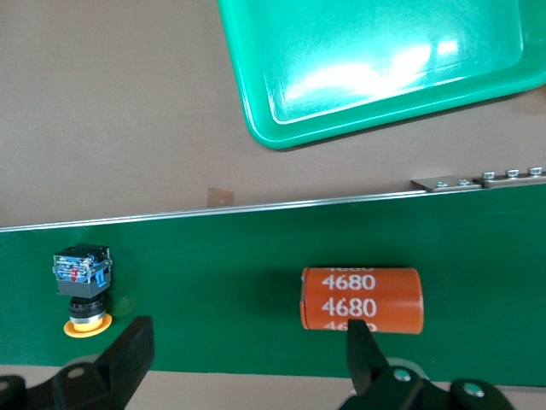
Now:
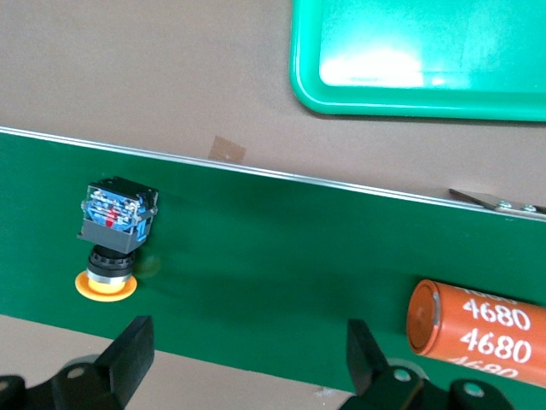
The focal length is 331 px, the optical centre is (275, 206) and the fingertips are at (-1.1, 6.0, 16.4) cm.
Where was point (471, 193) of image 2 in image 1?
[427, 180]
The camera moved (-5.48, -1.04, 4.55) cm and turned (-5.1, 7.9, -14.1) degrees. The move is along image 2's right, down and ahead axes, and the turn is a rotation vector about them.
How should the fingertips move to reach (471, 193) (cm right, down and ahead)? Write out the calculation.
Same point in image 1: (427, 180)
Lens distortion: small
Without the rotation = (427, 180) rotated by (5.1, -7.9, 14.1) degrees = (381, 183)
Parallax in x = 381 - 471 = -90 px
Pixels from centre = 381 - 275 = 106 px
Depth = (focal length × move right - pixels from centre × move ahead) / parallax = (331 × (-5.48) - 106 × 4.55) / (-90) = (-1813.88 - 482.3) / (-90) = -2296.18 / (-90) = 25.5 cm
Right of the camera ≈ 15.3 cm
Down from the camera ≈ -1.0 cm
Offset = (right, down, depth) - fingertips = (15.3, -1.0, 25.5) - (-1.1, 6.0, 16.4) = (16.4, -7.0, 9.1) cm
Would closing now pinch that exact spot? no
